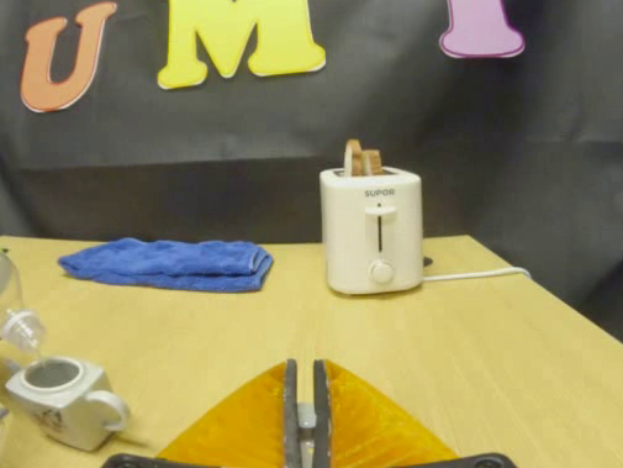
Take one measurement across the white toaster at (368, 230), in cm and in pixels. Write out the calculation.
True size ≈ 12.8 cm
Edge pixels: (322, 232), (422, 228)
Size in pixels = √((422 - 322)² + (232 - 228)²) = 100 px
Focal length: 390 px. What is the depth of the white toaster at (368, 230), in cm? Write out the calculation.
Depth = focal length · true size / size in pixels = 390 · 12.8 / 100 = 49.9 cm
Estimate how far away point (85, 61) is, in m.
0.782
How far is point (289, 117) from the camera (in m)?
0.717
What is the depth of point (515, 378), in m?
0.258
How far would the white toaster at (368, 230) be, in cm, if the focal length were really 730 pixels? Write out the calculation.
Depth = focal length · true size / size in pixels = 730 · 12.8 / 100 = 93.4 cm
